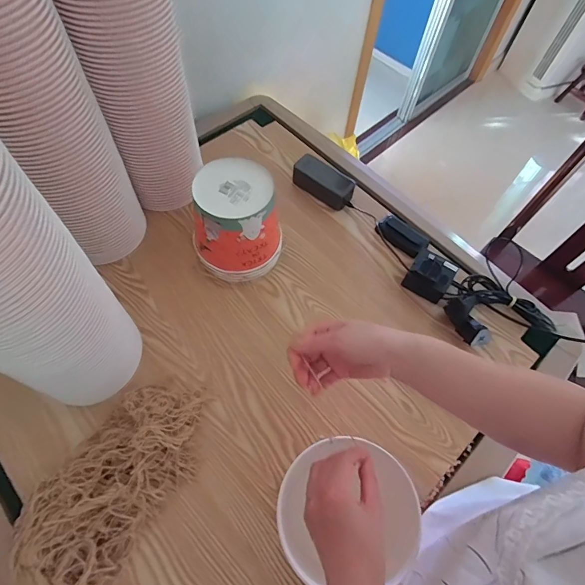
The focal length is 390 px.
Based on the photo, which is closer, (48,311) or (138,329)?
(48,311)

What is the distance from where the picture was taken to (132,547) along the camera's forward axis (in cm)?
52.4

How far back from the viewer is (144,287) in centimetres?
71.1

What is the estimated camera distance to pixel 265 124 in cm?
93.3

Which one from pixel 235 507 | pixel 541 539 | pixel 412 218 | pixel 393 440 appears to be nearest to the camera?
pixel 541 539

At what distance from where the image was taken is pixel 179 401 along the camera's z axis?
0.585m

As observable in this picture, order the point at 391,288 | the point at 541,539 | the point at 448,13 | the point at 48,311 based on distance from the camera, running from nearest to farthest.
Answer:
the point at 541,539
the point at 48,311
the point at 391,288
the point at 448,13

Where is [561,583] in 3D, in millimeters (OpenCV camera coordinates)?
(165, 179, 239)

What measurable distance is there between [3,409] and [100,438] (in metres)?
0.161

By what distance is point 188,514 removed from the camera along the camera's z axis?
21.53 inches

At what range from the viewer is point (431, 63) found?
2.100 meters

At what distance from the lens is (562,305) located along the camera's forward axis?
1.231m

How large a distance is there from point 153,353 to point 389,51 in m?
2.390

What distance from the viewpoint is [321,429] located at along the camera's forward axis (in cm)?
61.3

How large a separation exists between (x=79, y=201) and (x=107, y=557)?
0.509m

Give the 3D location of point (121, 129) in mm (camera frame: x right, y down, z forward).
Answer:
(-272, -260, 621)

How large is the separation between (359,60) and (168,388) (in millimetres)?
1534

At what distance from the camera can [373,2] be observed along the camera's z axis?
1334 millimetres

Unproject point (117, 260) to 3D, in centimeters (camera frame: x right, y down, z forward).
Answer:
(-32.4, -6.0, 72.1)

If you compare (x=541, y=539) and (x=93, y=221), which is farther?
(x=93, y=221)

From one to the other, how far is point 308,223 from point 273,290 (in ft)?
0.571

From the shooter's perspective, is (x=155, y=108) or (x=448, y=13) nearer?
(x=155, y=108)

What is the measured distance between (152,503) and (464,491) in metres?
0.437
